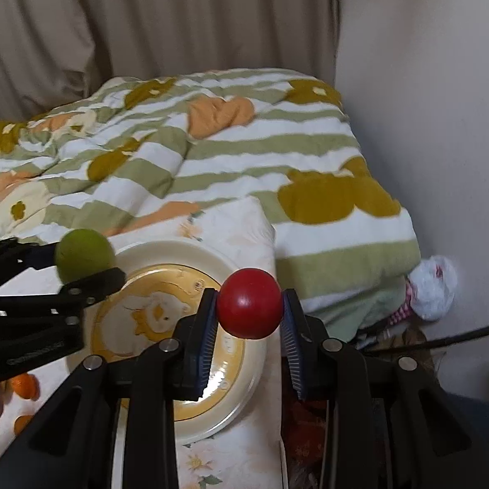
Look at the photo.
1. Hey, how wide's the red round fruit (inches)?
~1.2 inches
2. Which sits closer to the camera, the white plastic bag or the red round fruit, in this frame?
the red round fruit
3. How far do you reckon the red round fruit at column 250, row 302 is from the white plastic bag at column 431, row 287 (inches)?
~23.5 inches
